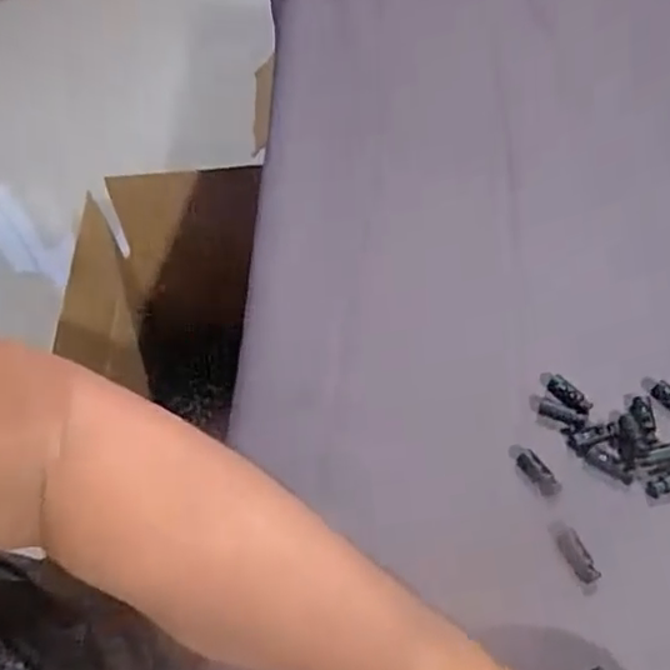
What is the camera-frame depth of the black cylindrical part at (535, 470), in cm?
34.8
